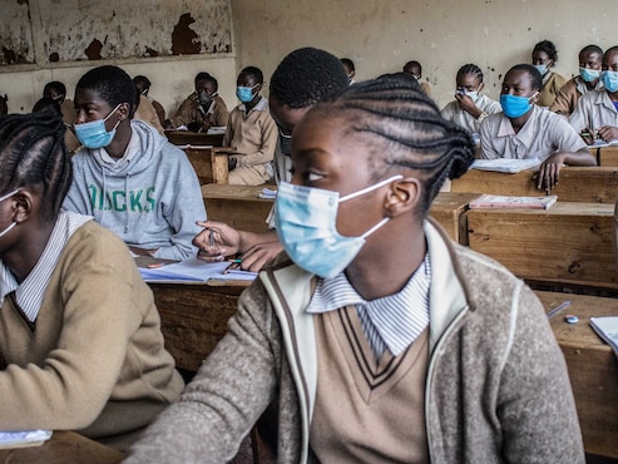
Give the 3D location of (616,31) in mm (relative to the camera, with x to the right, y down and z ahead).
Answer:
(3337, -2171, 8081)

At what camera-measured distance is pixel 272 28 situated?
10.5 m

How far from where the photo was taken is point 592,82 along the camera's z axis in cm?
665

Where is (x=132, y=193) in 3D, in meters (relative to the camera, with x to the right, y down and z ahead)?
(-0.61, -0.13, 2.64)

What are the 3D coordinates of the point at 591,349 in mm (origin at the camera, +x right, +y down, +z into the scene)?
(496, 206, 1328)

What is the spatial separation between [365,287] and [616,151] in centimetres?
324

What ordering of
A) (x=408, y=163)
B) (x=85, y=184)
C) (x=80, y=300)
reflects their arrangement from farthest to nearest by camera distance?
1. (x=85, y=184)
2. (x=80, y=300)
3. (x=408, y=163)

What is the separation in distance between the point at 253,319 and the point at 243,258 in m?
0.95

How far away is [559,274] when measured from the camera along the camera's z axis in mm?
2587

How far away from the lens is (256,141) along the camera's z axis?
573 centimetres

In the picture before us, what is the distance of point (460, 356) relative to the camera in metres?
1.05

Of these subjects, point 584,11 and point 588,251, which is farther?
point 584,11

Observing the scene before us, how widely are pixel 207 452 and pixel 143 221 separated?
5.39 feet

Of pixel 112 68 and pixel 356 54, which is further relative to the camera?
pixel 356 54

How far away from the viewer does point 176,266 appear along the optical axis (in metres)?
2.17

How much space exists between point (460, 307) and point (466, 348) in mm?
55

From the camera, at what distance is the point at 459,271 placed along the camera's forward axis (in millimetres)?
1086

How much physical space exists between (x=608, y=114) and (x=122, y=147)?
3.99 meters

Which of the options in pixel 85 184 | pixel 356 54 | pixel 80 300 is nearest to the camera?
pixel 80 300

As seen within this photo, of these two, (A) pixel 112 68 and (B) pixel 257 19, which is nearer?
(A) pixel 112 68

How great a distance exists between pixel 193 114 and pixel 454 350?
8.11 meters

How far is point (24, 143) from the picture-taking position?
1.55m

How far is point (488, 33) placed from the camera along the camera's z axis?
28.9 ft
